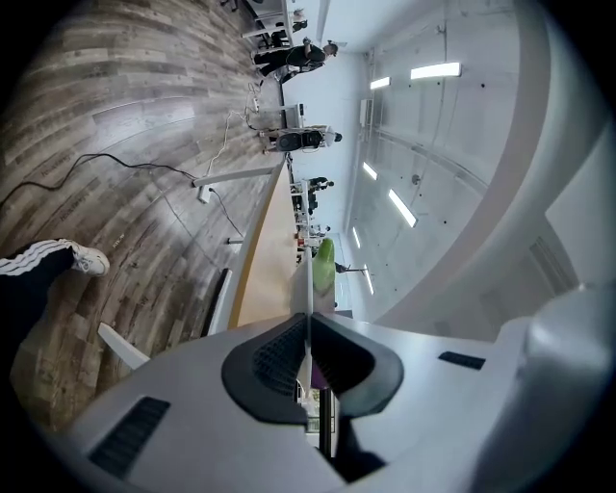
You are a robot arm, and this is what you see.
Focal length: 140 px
Prompt: Quick one: depth of the spot at pixel (186, 304) in centimetres?
Response: 80 cm

Prompt: please estimate depth for the spot at pixel (330, 216)
(Unit: centimetres)
Response: 674 cm

Prompt: Estimate the distance from the camera to the spot at pixel (405, 259). (Unit: centimetres)
Response: 363 cm

Prompt: What's the depth to the spot at pixel (371, 215) in centimetres?
Response: 586 cm

